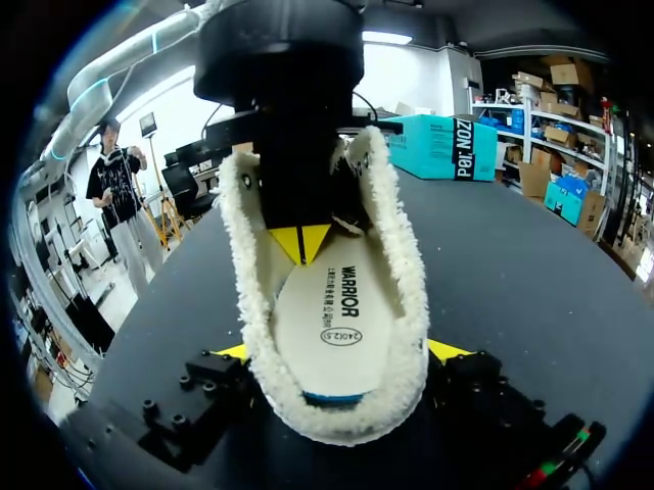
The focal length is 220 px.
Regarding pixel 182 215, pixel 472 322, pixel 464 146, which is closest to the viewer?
pixel 472 322

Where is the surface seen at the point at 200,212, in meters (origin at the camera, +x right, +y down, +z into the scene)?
(-1.544, -0.527, 1.951)

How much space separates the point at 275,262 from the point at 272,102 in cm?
9.6

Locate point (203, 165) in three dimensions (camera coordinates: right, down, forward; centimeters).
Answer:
(-198.0, -136.8, 240.6)

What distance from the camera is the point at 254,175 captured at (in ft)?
0.400

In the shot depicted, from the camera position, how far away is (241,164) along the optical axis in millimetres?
107

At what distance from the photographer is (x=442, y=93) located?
95.14 inches

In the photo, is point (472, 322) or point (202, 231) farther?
point (202, 231)

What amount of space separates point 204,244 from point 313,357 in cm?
25.4

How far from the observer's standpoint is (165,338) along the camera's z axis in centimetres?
11.9

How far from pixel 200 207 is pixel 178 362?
93.27 inches

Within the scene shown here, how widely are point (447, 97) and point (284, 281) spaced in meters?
3.965

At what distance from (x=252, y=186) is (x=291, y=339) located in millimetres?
95

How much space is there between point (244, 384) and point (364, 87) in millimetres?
3498

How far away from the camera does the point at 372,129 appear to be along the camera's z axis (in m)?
0.098

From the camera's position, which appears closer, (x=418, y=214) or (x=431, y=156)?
(x=418, y=214)

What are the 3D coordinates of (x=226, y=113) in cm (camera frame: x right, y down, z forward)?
(-170.3, -217.7, 228.2)

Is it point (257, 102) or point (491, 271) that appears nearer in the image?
point (257, 102)

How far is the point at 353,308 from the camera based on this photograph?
0.099 metres

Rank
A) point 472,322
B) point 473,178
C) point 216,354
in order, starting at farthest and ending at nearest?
point 473,178, point 472,322, point 216,354

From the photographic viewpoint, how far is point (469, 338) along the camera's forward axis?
0.107 meters

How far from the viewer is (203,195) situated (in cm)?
209.3

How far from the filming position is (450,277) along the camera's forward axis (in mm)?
155
